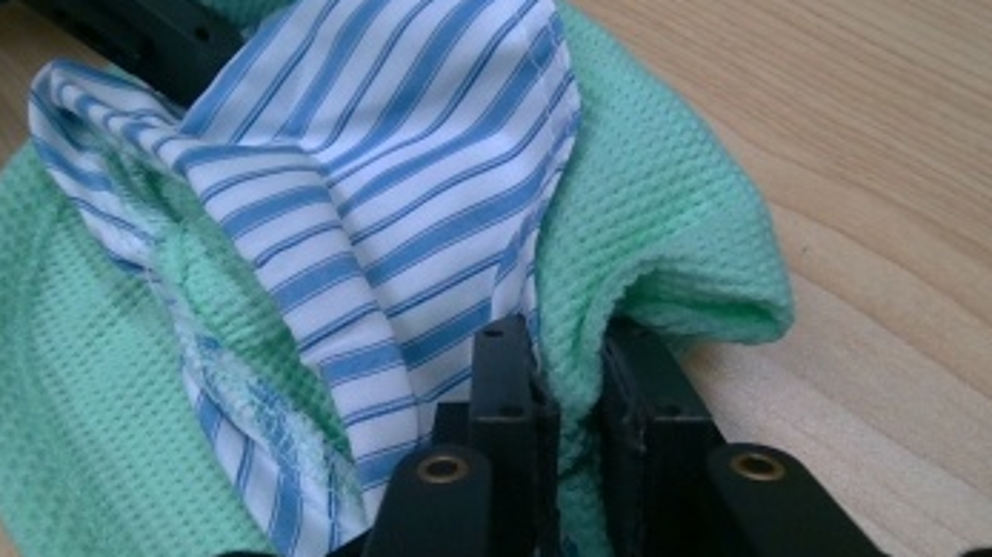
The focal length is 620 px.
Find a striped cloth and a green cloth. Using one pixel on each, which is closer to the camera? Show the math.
Striped cloth: at (367, 149), depth: about 11.3 cm
Green cloth: at (118, 509), depth: about 9.1 cm
Depths: 9.1 < 11.3
Closer to the camera: green cloth
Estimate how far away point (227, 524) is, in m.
0.09
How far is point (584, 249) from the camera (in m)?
0.09
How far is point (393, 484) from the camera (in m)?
0.06
